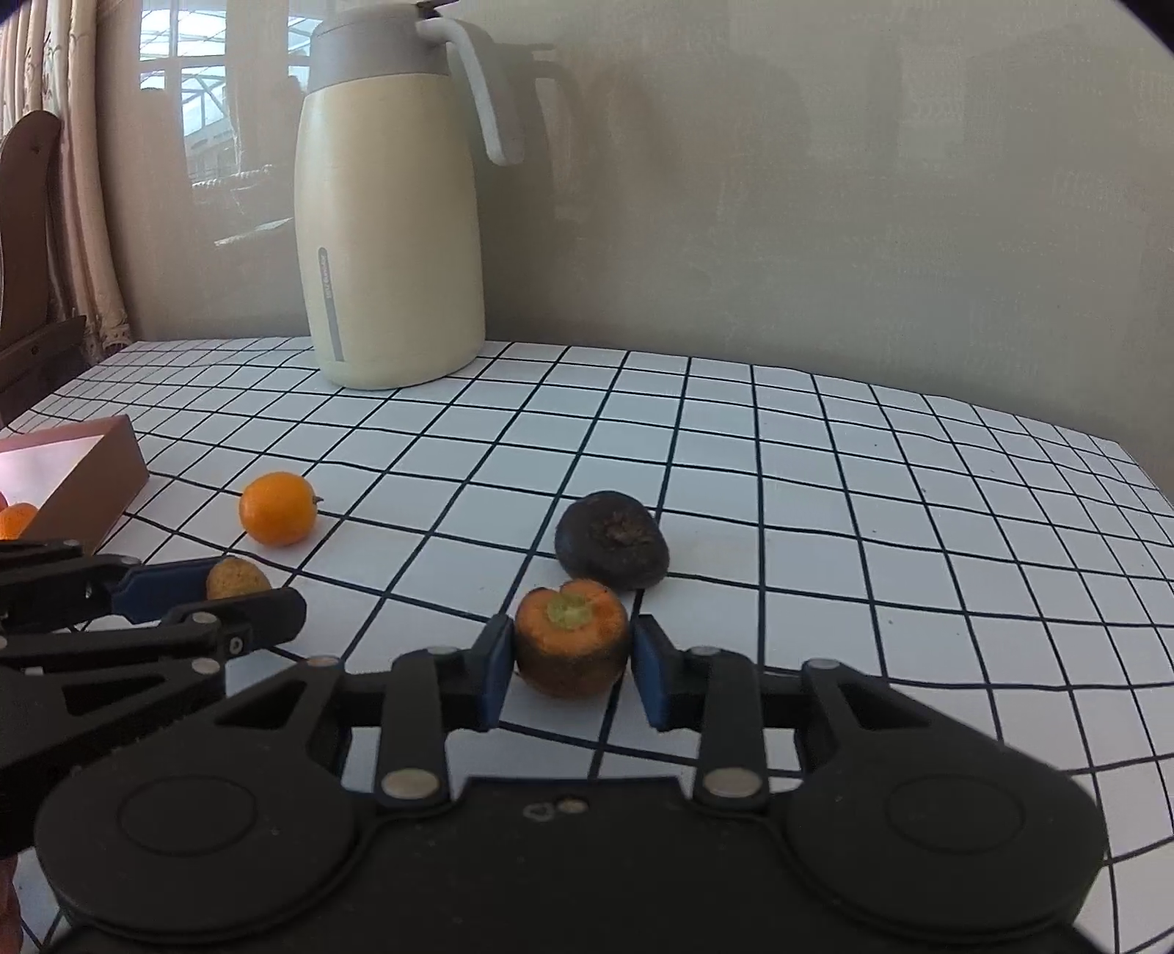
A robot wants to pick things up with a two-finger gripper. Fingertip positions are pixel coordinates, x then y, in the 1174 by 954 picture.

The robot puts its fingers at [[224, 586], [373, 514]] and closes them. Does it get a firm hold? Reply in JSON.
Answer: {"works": false, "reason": "slips"}

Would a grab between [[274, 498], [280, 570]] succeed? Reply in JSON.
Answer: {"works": true}

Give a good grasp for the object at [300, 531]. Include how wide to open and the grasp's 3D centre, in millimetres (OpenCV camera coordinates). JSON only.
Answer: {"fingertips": [[214, 553], [351, 488]], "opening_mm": 76, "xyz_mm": [-138, 10, 232]}

